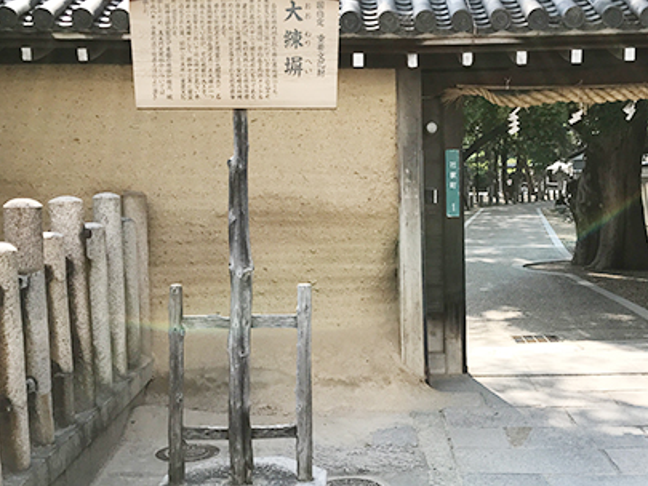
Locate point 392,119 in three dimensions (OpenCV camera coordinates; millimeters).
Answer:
(686, -1232, 8460)

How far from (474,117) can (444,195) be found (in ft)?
33.1

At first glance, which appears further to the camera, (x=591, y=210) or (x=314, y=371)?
(x=591, y=210)

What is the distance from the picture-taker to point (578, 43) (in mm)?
7732

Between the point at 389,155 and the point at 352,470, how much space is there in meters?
3.33

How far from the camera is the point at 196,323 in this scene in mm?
5307

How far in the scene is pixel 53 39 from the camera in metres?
7.44

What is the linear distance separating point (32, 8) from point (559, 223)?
106 feet

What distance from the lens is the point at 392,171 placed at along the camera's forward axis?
27.9ft

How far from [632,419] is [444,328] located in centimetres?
224

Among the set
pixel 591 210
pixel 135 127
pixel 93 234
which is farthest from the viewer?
pixel 591 210

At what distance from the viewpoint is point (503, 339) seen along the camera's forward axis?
11.7m

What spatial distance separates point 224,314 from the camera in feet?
27.7

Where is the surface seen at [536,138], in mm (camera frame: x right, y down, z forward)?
(6170, -3034, 24524)

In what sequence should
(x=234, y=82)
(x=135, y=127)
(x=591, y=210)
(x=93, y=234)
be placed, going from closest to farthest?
(x=234, y=82), (x=93, y=234), (x=135, y=127), (x=591, y=210)

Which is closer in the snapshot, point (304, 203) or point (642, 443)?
point (642, 443)

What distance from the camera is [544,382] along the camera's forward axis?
9024 millimetres

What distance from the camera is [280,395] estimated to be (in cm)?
834

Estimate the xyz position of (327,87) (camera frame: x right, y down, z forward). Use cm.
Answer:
(2, -98, 535)

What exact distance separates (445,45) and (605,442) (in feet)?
12.3

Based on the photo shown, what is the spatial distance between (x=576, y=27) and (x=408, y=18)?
1.48 meters

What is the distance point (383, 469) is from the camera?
6526mm
